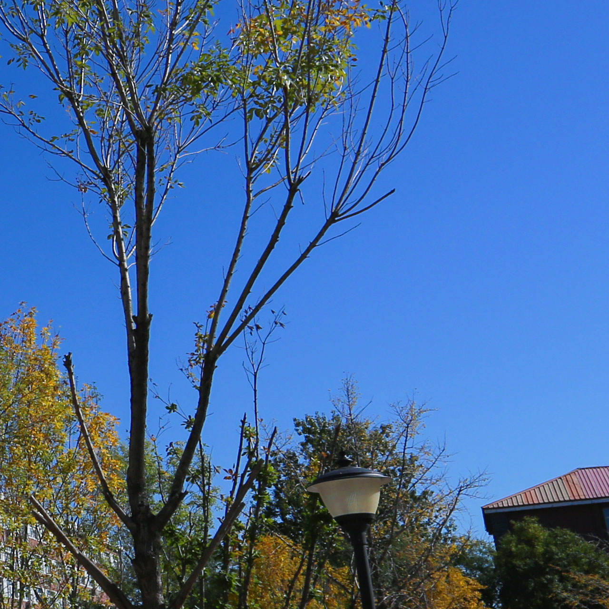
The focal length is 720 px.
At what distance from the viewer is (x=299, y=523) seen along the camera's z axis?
7.32m

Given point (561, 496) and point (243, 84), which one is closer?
point (243, 84)

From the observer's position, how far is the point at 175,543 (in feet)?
18.9

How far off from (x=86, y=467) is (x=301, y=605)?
26.8 ft

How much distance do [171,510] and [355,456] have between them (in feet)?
40.1

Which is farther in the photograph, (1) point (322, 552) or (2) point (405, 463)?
(2) point (405, 463)

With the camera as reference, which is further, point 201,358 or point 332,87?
point 201,358

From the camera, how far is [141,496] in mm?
3559

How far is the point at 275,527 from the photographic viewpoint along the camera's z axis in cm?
877

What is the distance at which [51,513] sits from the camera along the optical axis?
10984mm

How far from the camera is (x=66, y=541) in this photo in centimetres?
346

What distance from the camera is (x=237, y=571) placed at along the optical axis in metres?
6.82

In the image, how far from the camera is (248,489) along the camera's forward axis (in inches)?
137

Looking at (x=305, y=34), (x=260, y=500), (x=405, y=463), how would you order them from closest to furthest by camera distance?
(x=305, y=34)
(x=260, y=500)
(x=405, y=463)

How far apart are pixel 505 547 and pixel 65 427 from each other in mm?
15292

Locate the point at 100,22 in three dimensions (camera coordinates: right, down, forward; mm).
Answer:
(-1284, -1779, 4531)

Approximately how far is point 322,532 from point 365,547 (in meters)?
1.52

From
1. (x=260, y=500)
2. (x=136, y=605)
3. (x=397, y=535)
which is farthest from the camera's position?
(x=397, y=535)

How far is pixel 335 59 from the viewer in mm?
4379

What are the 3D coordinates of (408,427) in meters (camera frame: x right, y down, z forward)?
(2.20, 2.61, 15.18)

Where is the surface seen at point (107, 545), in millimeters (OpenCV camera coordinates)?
(-3673, 4489, 13398)

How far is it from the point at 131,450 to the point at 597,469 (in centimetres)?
2738

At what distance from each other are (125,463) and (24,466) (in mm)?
11588
